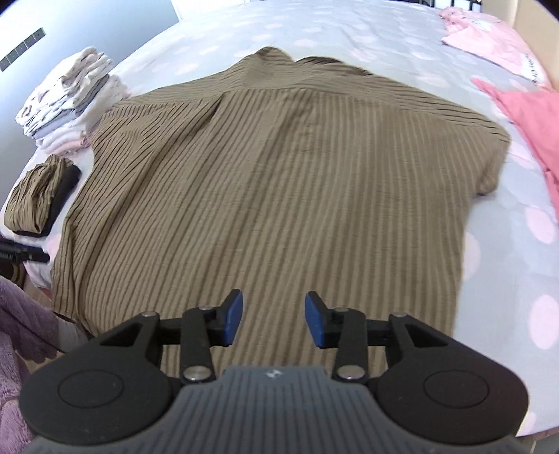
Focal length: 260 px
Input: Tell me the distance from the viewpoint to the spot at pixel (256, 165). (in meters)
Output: Roughly 0.348 m.
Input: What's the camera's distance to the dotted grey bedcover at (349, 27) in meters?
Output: Around 0.634 m.
